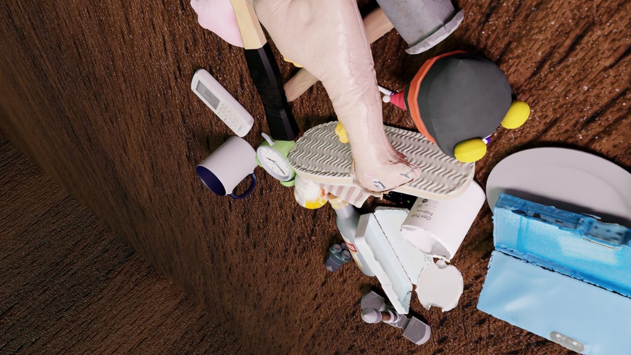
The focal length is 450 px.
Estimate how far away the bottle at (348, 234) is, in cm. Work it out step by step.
Edge pixels: (339, 198), (366, 275)
Real size across the line of sight: about 14.4 cm
Size in pixels = sqrt((366 - 339)^2 + (275 - 198)^2) = 82 px
Depth = focal length * real size / size in pixels = 450 * 14.4 / 82 = 79.0 cm
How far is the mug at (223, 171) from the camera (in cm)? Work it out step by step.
Edge pixels: (208, 188), (254, 149)
Real size across the line of sight: about 12.0 cm
Size in pixels = sqrt((254 - 208)^2 + (188 - 149)^2) = 60 px
Depth = focal length * real size / size in pixels = 450 * 12.0 / 60 = 90.0 cm
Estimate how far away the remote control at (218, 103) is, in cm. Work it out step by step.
Edge pixels: (194, 75), (249, 130)
Real size across the line of sight: about 14.3 cm
Size in pixels = sqrt((249 - 194)^2 + (130 - 75)^2) = 78 px
Depth = focal length * real size / size in pixels = 450 * 14.3 / 78 = 82.5 cm
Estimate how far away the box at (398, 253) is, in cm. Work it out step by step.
Edge pixels: (360, 216), (408, 311)
Real size across the line of sight: about 17.8 cm
Size in pixels = sqrt((408 - 360)^2 + (311 - 216)^2) = 106 px
Depth = focal length * real size / size in pixels = 450 * 17.8 / 106 = 75.6 cm
